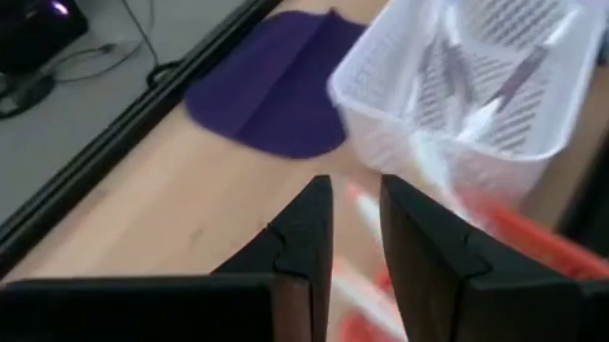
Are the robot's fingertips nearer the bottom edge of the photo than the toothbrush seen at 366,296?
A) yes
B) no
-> B
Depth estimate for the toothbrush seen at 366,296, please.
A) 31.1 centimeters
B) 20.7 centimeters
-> B
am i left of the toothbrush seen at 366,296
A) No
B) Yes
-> B
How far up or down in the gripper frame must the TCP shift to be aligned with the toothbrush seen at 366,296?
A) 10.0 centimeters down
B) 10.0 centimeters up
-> A
